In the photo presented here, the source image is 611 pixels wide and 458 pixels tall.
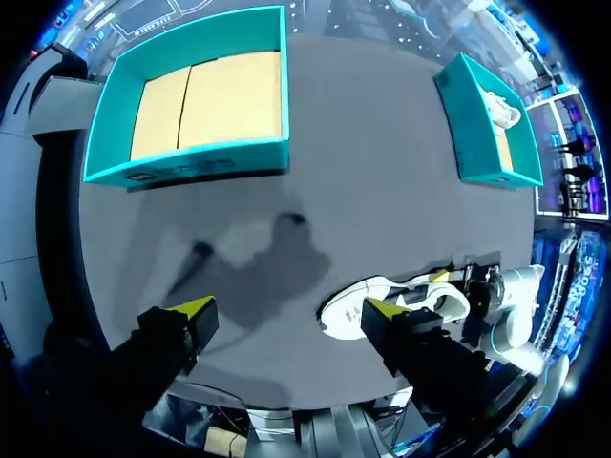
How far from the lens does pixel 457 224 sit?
1.218 feet

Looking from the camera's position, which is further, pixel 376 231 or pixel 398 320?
pixel 376 231

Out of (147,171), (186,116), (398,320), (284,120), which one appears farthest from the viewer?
(186,116)

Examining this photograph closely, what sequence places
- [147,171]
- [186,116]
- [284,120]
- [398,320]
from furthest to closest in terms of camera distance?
1. [186,116]
2. [147,171]
3. [284,120]
4. [398,320]

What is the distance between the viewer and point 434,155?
1.169ft

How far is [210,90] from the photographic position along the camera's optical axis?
1.049ft

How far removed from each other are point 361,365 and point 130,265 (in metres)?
0.594

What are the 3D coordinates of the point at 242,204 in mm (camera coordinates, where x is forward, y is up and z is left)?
(347, 42, 100)

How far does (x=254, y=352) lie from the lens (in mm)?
369

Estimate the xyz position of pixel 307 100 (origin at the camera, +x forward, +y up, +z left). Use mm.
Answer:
(336, 247, -18)

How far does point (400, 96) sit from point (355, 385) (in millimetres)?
712

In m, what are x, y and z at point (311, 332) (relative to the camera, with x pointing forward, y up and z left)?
(0.371, -0.211, -0.026)

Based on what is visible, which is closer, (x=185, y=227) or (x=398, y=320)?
(x=398, y=320)

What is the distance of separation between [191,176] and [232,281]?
0.693ft

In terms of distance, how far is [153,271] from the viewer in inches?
13.65

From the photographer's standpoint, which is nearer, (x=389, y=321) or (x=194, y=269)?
(x=389, y=321)

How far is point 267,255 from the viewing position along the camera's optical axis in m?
0.356

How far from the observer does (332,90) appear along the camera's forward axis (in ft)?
1.103

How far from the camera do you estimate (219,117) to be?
0.328 metres

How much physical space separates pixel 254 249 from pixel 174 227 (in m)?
0.170

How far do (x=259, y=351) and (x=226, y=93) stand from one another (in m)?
0.541

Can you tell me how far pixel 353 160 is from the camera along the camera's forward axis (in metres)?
0.350

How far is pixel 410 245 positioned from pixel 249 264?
321 mm
